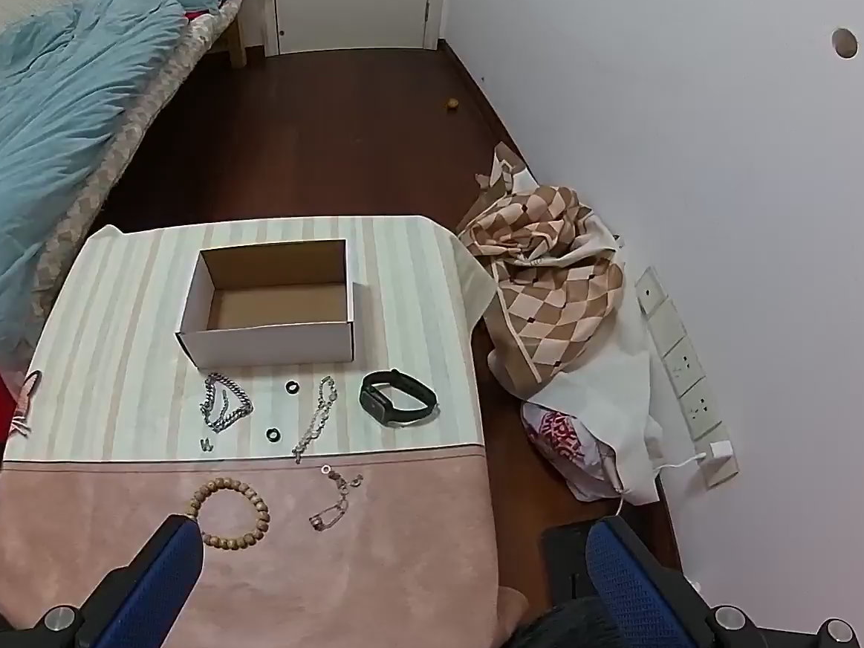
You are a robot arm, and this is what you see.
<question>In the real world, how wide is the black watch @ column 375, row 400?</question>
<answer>about 7.8 cm</answer>
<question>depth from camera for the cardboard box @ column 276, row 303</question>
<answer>about 53.0 cm</answer>
